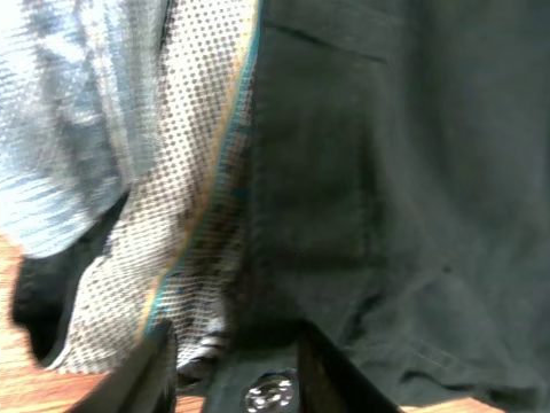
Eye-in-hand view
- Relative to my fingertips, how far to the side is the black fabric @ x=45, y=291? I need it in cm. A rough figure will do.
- 5 cm left to line up with the black fabric @ x=45, y=291.
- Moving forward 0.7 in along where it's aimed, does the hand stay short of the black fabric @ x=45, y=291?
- No
